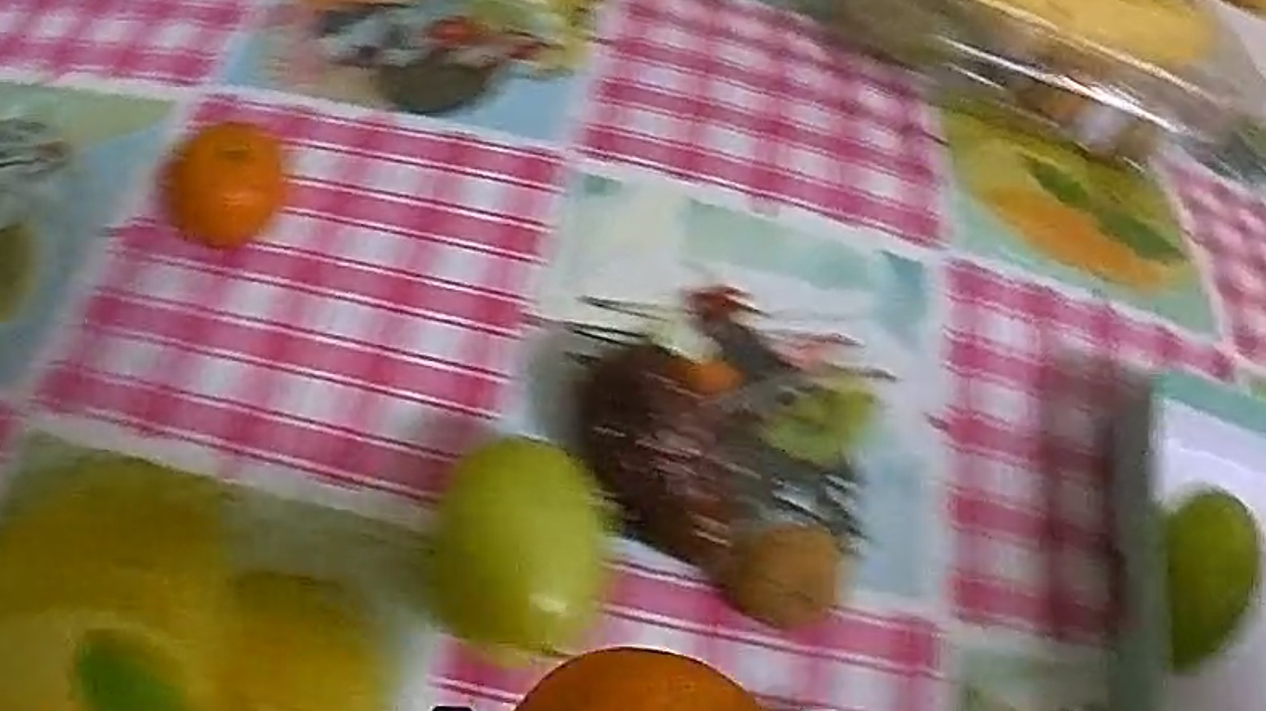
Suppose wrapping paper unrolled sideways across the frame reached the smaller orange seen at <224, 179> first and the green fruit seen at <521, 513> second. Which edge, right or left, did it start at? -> Left.
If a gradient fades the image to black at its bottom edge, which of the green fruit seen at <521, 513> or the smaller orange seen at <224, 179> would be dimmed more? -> The green fruit.
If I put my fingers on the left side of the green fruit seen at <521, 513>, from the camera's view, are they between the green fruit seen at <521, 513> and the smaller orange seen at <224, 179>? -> Yes.
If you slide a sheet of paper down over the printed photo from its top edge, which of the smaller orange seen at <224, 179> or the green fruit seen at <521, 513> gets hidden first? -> The smaller orange.
